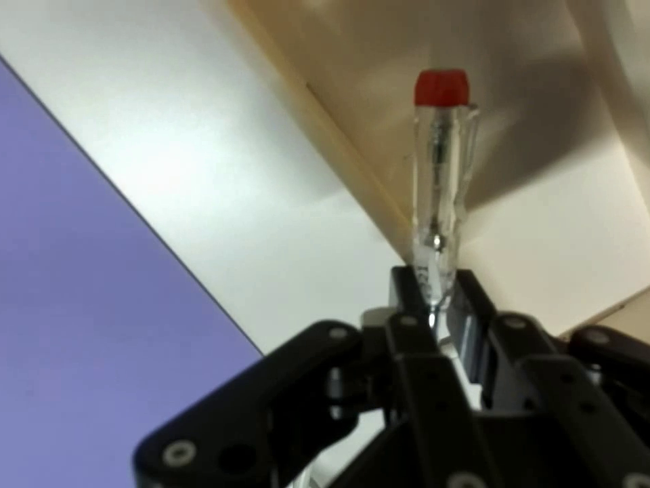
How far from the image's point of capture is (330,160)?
7.02 inches

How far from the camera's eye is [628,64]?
0.16 meters

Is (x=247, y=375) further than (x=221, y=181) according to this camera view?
No

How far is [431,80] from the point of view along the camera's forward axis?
0.14 meters

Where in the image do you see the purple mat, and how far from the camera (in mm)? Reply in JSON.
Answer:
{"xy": [45, 271], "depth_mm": 197}

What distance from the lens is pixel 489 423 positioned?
9.2cm

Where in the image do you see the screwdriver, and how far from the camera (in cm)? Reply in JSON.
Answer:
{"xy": [441, 177], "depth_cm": 14.8}

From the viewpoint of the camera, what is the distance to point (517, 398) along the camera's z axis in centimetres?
10.4

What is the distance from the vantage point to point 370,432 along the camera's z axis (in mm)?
228

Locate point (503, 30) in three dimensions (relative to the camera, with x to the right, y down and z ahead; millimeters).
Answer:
(57, -68, 158)

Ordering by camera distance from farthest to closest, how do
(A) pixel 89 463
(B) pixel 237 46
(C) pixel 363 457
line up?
(A) pixel 89 463 > (B) pixel 237 46 > (C) pixel 363 457

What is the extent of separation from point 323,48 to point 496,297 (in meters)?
0.12

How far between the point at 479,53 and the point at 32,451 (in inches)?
10.54

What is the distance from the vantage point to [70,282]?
20.0cm

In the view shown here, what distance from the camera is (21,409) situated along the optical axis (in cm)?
23.4

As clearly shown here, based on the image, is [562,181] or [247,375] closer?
[247,375]

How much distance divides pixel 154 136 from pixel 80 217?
4.3cm

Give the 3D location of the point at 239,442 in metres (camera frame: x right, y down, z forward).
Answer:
(-0.015, 0.034, 0.087)

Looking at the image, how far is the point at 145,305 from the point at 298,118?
103 millimetres
